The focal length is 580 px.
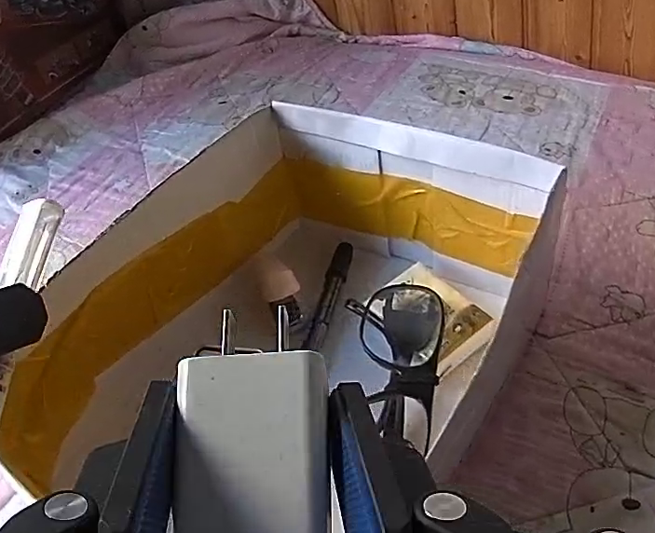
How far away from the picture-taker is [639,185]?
46.9 centimetres

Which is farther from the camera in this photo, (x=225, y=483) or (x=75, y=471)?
(x=75, y=471)

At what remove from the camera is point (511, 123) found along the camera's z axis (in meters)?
0.57

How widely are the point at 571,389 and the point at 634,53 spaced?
0.48 m

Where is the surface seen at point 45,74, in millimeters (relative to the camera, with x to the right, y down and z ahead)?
(-429, -298, 770)

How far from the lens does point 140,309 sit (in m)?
0.36

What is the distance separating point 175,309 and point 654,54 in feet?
2.02

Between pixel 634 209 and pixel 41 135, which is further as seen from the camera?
pixel 41 135

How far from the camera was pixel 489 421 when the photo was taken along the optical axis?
0.33 meters

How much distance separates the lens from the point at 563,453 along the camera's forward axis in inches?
12.21

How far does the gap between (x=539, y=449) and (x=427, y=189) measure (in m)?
0.18

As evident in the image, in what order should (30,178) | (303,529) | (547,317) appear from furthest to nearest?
(30,178), (547,317), (303,529)

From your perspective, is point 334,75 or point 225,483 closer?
point 225,483

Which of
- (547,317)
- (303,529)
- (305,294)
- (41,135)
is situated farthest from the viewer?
(41,135)

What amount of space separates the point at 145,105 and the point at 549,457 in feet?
2.09

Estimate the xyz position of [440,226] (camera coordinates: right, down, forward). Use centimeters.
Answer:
(7.9, -2.7, 39.7)

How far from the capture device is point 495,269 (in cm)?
39.2

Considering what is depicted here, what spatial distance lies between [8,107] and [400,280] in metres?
0.66

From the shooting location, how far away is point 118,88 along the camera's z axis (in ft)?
2.36

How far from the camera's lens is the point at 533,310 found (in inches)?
13.26

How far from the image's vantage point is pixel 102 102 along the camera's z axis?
2.326 ft

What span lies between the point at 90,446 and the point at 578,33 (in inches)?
26.90

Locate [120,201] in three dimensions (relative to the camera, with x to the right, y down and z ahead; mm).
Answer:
(-214, -67, 566)
